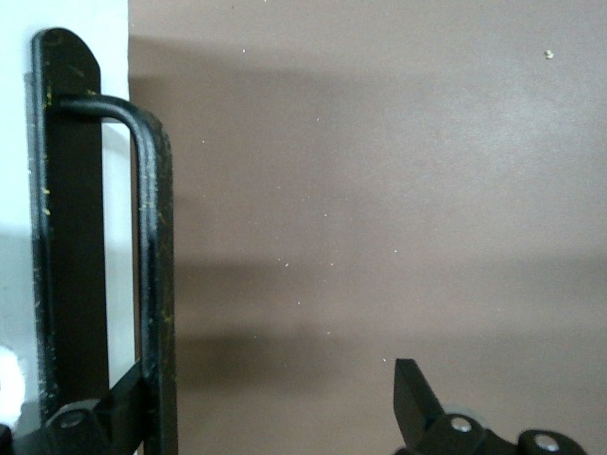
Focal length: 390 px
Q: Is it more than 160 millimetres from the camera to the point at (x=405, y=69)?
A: Yes.
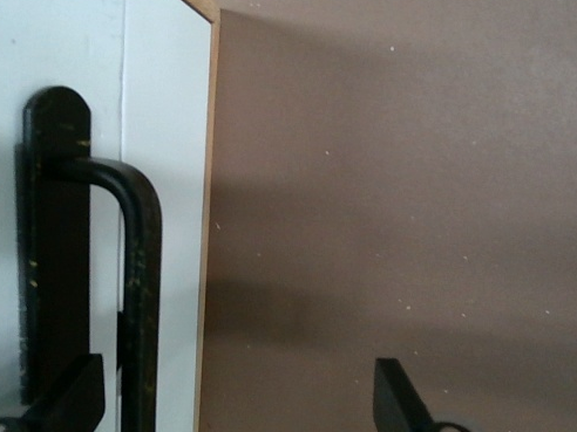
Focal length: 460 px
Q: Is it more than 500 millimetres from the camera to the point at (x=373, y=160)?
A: No.
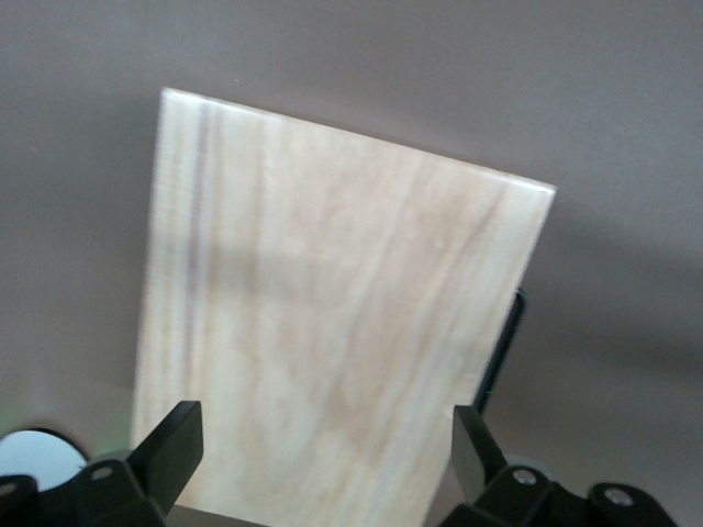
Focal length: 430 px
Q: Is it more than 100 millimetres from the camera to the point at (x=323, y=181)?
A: Yes.
